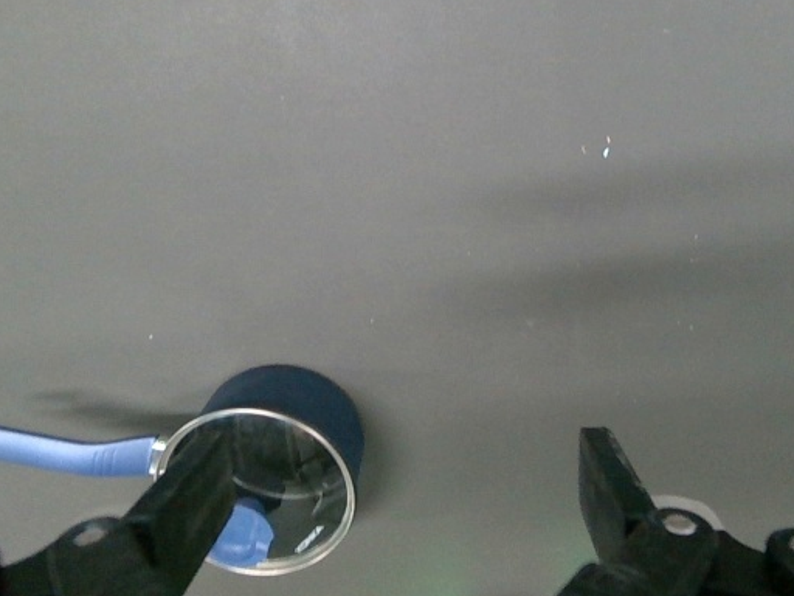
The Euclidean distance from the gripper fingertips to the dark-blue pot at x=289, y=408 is 0.378 m.
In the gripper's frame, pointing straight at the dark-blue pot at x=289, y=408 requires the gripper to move down.
